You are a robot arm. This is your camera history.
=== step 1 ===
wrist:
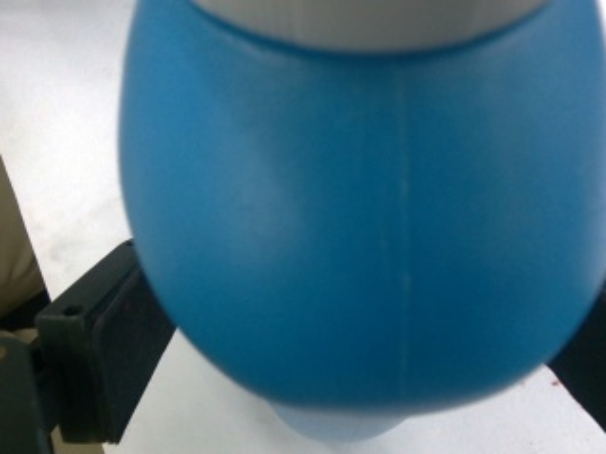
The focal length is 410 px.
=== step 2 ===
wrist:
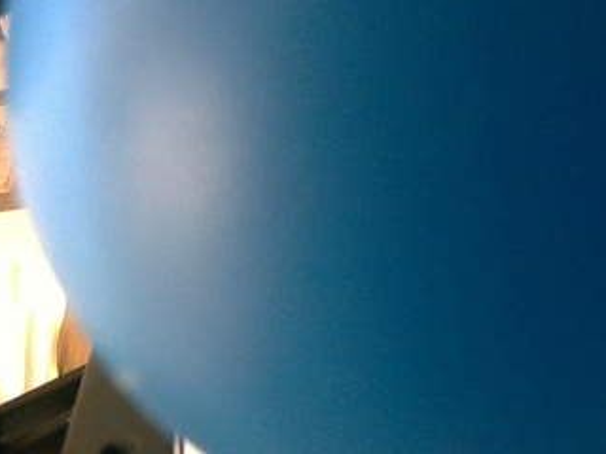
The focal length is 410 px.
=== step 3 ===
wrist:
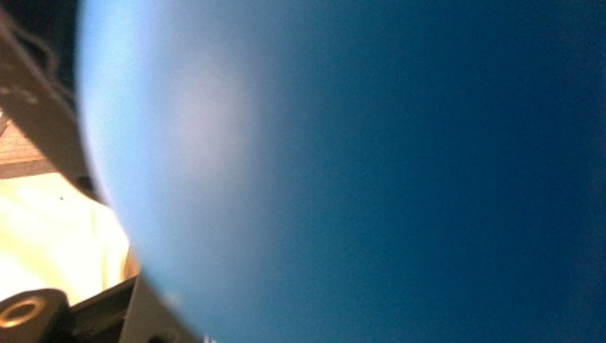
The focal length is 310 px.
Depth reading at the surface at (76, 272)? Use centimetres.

33.3 cm

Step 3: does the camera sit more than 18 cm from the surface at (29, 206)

yes

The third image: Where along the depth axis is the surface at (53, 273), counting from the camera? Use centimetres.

31.7 cm

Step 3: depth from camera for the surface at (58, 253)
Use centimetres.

34.1 cm

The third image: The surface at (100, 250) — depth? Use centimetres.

37.4 cm

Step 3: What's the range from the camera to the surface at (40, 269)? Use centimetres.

31.5 cm

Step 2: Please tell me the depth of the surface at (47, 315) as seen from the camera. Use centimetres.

38.8 cm

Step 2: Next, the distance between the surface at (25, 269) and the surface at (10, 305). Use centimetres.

6.4 cm

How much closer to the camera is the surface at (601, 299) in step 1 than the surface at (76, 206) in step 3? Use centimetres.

35.6 cm

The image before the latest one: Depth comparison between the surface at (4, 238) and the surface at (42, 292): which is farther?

the surface at (4, 238)

